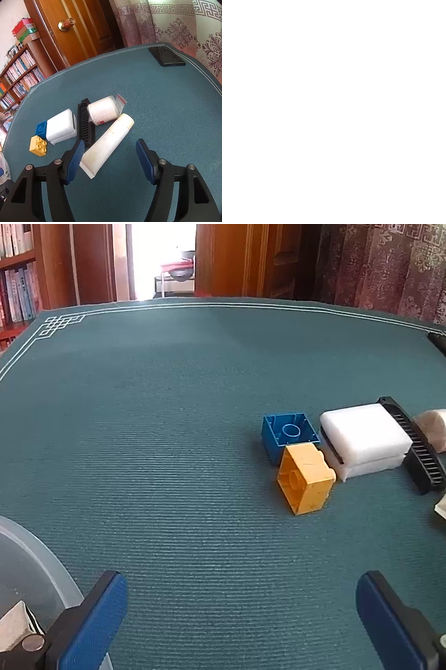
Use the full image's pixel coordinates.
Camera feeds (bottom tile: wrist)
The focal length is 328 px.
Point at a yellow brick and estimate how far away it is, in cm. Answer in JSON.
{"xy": [305, 480], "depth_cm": 18.1}
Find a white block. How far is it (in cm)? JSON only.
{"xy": [365, 438], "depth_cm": 21.3}
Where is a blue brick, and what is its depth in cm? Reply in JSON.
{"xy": [289, 434], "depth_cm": 22.7}
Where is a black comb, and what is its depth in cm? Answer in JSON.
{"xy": [416, 447], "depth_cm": 23.3}
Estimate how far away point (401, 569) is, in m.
0.179
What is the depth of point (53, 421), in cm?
24.6
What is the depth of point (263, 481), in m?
0.218
